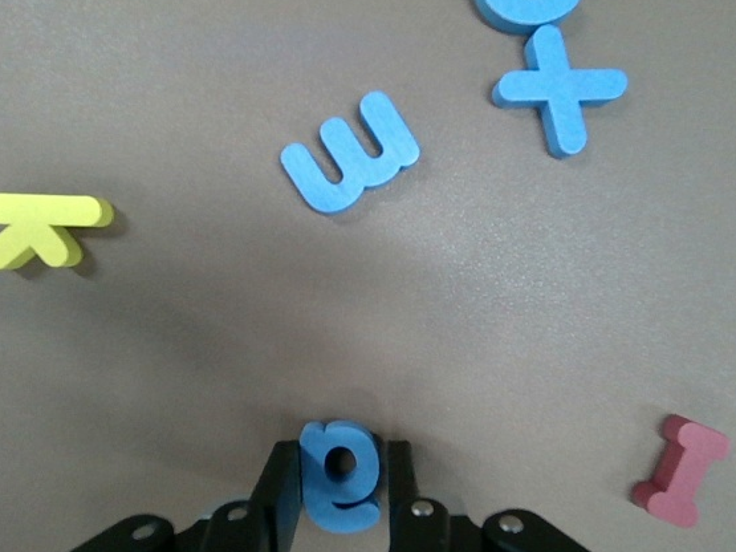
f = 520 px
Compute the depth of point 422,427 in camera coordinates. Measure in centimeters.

Approximately 15.9 cm.

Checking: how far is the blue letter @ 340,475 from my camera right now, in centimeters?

Approximately 15.7 cm.

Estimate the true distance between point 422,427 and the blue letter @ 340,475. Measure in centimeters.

Approximately 2.9 cm.

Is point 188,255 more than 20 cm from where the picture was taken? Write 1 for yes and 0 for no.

0

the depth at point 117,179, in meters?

Approximately 0.156 m.

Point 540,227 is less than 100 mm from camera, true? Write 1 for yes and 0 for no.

0

